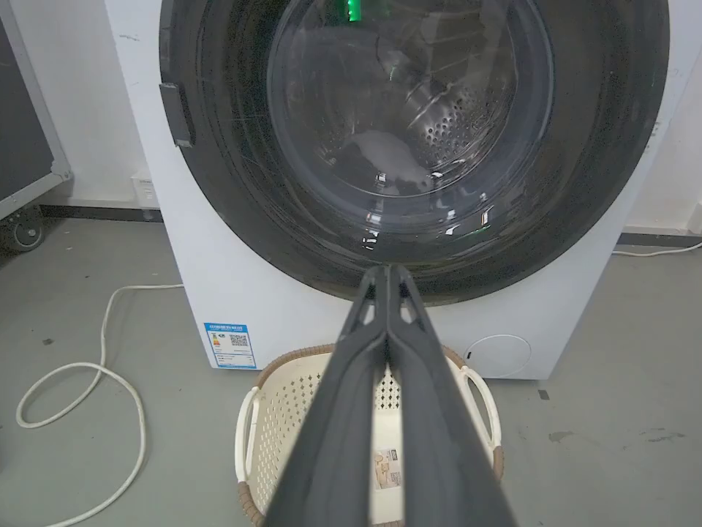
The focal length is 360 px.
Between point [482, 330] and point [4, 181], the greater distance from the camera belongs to point [4, 181].
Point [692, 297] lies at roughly 82.9 cm from the camera.
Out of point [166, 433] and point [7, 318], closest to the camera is point [166, 433].
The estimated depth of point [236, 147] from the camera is 40.6 cm.
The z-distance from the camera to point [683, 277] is 89.8 cm.
